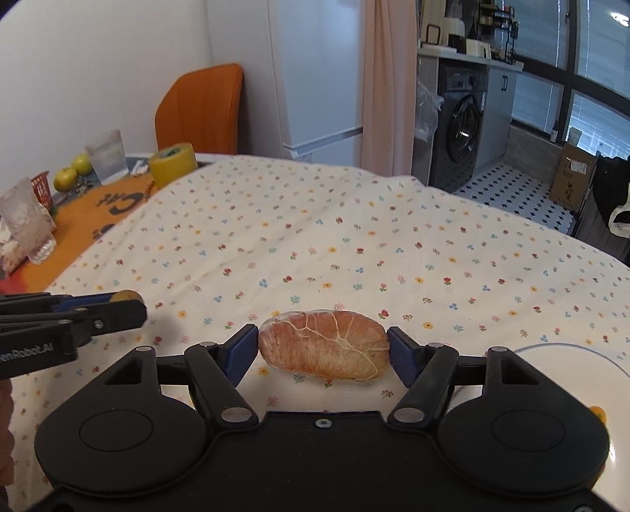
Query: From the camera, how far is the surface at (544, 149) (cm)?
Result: About 175.8 centimetres.
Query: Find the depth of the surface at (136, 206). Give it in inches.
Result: About 15.1 inches.
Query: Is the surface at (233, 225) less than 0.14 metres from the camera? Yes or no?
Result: No.
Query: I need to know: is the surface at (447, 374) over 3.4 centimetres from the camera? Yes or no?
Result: Yes.
